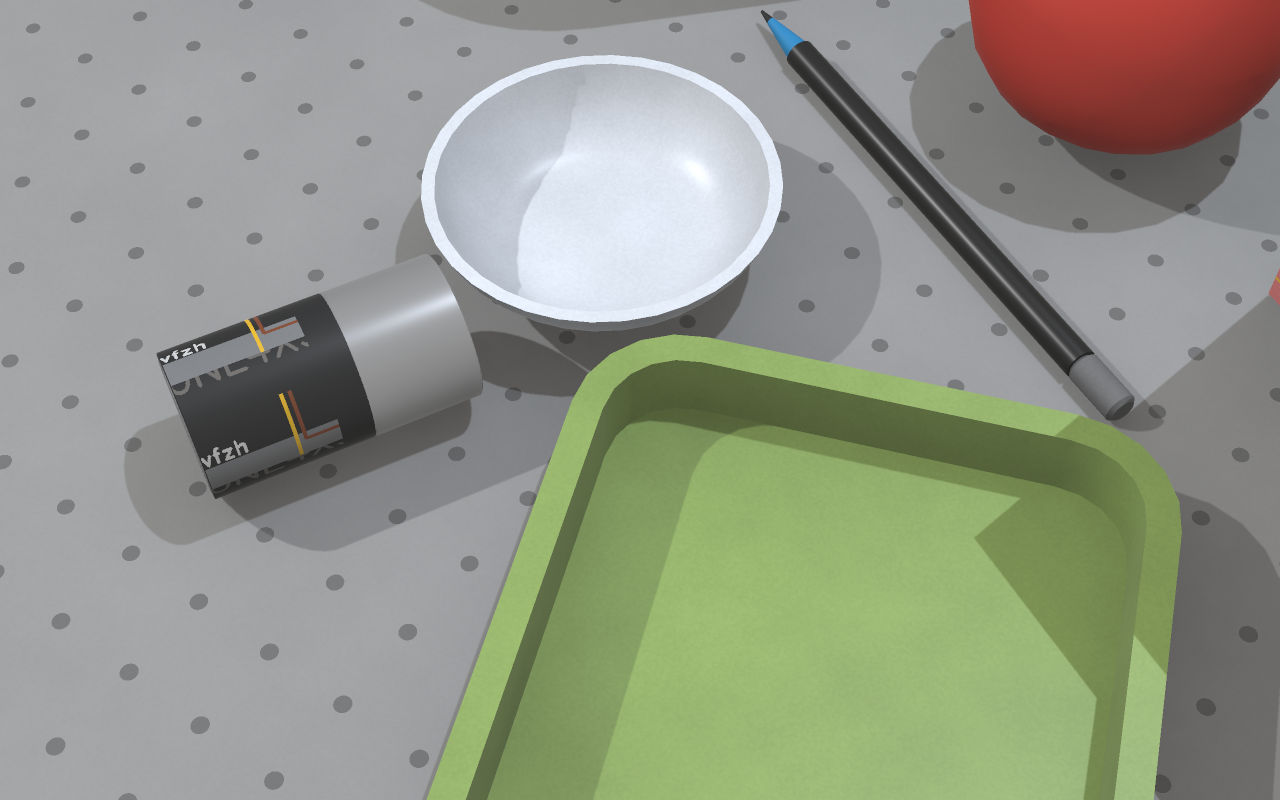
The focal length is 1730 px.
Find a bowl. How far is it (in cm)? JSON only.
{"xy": [602, 191], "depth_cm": 41.7}
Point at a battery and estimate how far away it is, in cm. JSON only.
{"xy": [322, 374], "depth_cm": 35.3}
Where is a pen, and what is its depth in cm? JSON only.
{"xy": [957, 227], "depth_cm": 40.5}
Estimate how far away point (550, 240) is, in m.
0.41
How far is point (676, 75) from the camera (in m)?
0.41
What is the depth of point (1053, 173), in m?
0.42
